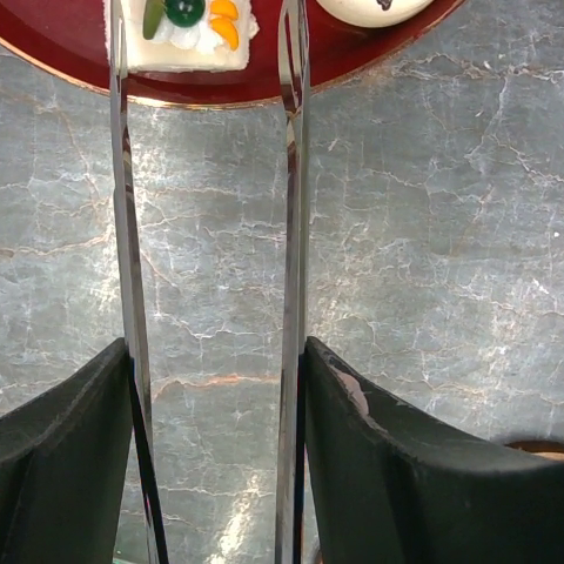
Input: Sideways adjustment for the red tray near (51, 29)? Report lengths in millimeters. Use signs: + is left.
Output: 75
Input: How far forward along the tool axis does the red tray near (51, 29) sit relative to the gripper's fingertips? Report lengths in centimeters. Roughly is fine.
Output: 15
